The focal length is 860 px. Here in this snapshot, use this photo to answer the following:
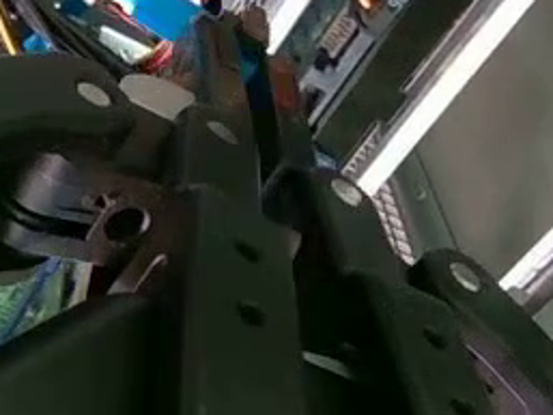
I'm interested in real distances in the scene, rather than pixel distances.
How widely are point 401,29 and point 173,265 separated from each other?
11.0 centimetres

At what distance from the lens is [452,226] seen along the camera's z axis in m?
0.284

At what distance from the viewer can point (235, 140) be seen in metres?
0.124

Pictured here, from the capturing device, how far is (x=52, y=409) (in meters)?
0.075

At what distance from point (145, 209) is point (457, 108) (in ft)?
0.693

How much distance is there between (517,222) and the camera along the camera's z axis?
0.839 ft

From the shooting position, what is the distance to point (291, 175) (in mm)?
136

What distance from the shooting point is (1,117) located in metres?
0.098

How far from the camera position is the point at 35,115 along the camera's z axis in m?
0.102

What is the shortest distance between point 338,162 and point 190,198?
106 mm

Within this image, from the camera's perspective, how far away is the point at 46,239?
0.114 m

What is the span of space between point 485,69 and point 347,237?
0.197 metres

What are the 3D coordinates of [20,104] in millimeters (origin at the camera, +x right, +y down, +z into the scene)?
(-32, -13, 102)

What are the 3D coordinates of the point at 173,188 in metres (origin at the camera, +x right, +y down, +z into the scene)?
(-0.013, -0.003, 0.109)

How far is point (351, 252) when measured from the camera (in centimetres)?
11.9

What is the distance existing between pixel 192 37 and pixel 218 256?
0.225 feet

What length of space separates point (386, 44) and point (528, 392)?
0.307 feet

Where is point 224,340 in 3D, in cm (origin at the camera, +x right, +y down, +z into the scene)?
(-0.5, 1.2, 8.2)
